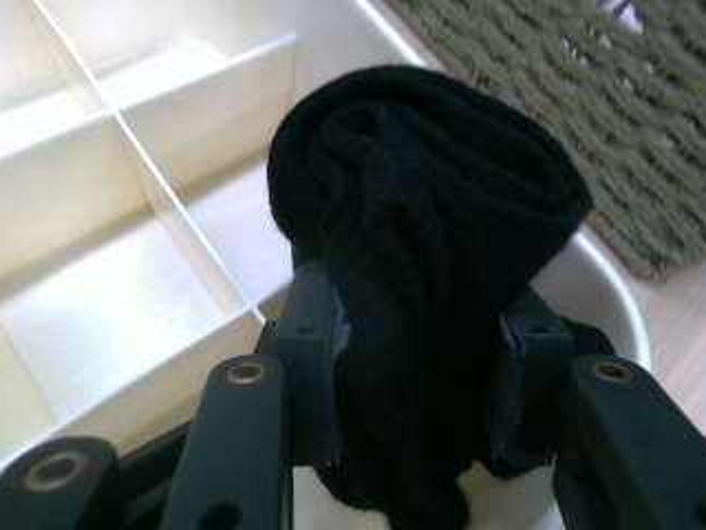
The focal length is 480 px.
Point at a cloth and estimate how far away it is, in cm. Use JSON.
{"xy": [431, 193], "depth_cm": 7.9}
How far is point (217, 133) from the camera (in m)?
0.155
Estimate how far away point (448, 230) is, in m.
0.079
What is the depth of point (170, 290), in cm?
15.4
